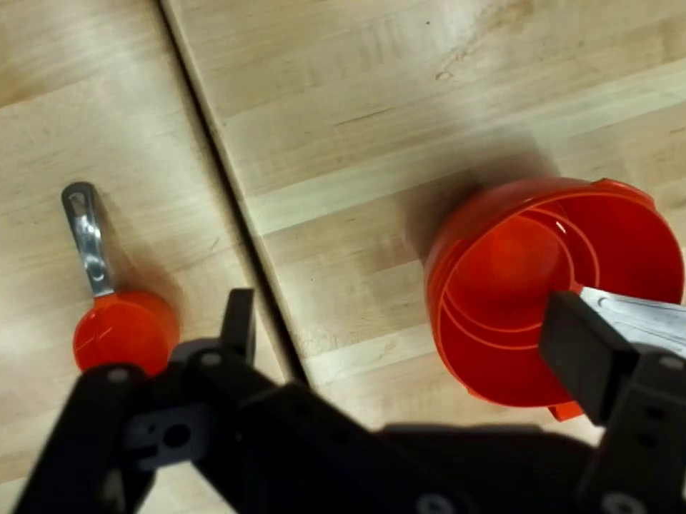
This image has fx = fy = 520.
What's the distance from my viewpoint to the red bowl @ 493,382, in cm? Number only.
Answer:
31.7
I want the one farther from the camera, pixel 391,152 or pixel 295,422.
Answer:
pixel 391,152
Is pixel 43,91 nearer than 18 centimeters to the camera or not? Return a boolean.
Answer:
false
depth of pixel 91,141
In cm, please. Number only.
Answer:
30.3
